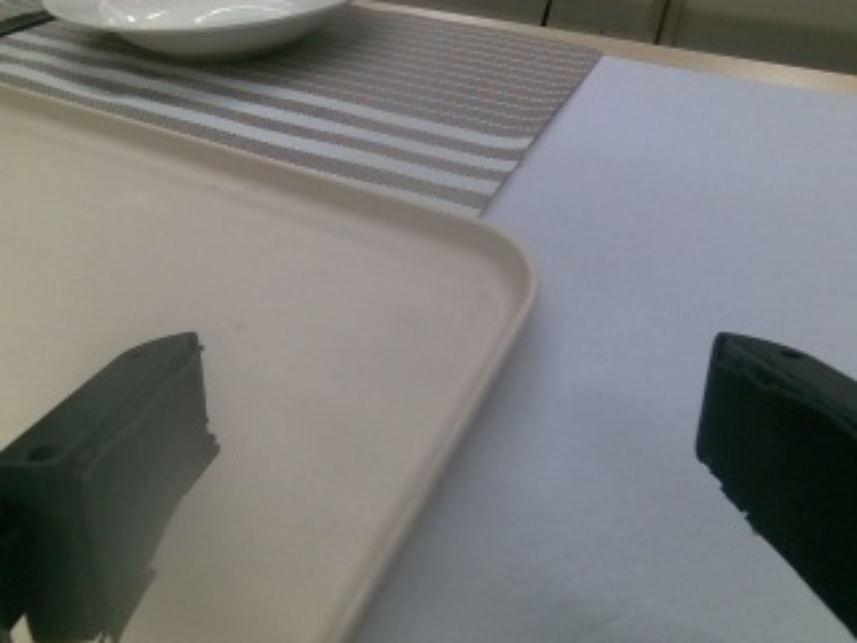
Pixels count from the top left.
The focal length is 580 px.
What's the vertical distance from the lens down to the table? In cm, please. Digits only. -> 13.4
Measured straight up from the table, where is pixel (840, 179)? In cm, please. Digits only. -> 0.0
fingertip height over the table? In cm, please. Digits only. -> 5.0
